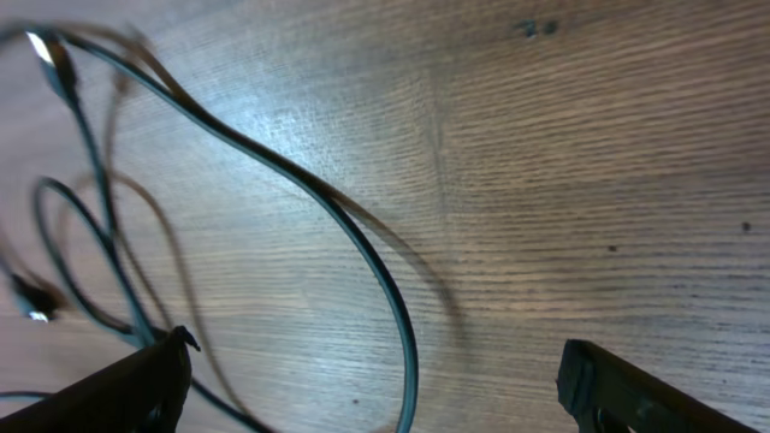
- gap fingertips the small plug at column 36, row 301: 33 cm
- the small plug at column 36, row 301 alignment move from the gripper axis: 26 cm left, 11 cm down
